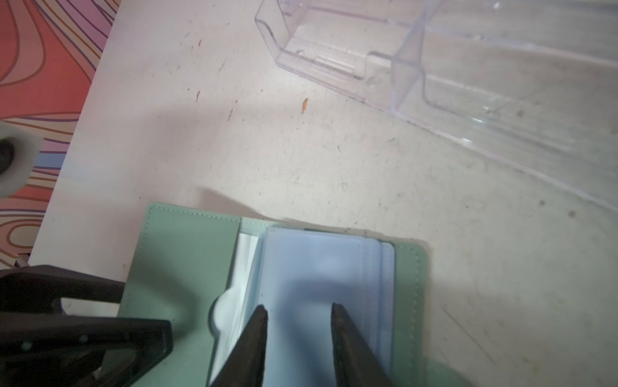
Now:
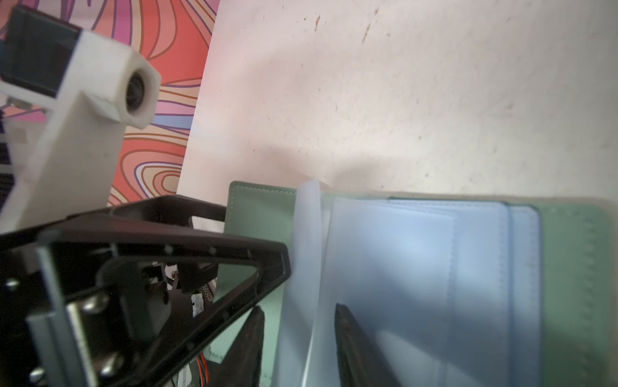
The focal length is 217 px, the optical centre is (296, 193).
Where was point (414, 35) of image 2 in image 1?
[256, 125]
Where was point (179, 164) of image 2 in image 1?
[40, 211]
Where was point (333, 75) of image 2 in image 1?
[209, 140]
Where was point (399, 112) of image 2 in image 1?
[249, 174]
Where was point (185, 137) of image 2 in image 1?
[53, 178]
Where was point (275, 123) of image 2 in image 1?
[161, 172]
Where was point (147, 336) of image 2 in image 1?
moved
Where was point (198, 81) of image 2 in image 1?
[74, 116]
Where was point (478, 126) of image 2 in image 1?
[285, 187]
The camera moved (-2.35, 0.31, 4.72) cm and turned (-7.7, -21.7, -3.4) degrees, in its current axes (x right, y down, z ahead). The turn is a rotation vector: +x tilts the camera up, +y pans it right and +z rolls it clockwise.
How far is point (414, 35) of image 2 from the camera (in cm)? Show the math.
Match in image 1: (256, 125)
Lens distortion: small, but non-square pixels can throw off triangulation
Depth by eye ≈ 10.4 cm
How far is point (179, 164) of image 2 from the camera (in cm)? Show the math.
Match in image 1: (40, 211)
Lens distortion: small
Corrected for the turn = (40, 211) rotated by (7.7, 21.7, 3.4) degrees = (181, 171)
Parallax in y = 171 - 164 = 7 px, too small to triangulate
Depth by eye ≈ 47.3 cm
